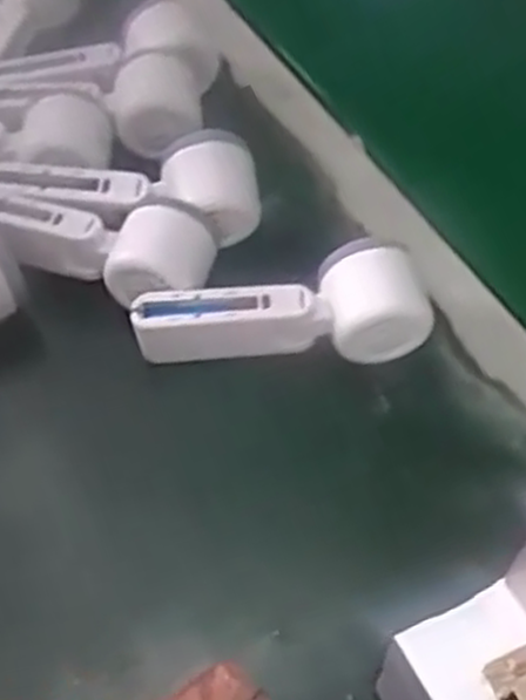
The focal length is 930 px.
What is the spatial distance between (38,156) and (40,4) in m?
0.171

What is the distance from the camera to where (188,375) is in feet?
1.849

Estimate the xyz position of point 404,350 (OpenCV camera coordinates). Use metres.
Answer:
(0.083, 0.000, 0.553)

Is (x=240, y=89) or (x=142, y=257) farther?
(x=240, y=89)

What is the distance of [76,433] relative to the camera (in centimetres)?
56.4

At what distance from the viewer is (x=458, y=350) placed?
56.0 cm

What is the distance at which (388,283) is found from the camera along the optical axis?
1.769ft

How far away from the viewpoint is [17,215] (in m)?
0.571

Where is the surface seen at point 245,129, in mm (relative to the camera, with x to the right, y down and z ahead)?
(-12, -155, 671)

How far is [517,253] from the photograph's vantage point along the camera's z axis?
1.110 metres

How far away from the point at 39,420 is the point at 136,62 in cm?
26.2

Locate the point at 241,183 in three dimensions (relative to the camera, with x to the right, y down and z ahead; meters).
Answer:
(-0.014, -0.103, 0.588)

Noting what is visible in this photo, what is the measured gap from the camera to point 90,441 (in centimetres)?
56.1

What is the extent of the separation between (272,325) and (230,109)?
213 millimetres

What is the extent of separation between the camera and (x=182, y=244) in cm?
56.4

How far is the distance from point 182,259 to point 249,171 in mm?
71

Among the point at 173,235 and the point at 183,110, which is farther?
the point at 183,110

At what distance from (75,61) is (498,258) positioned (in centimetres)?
62.6

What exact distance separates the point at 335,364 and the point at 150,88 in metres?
0.240

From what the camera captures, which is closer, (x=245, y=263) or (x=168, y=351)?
(x=168, y=351)

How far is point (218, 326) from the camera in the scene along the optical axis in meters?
0.545
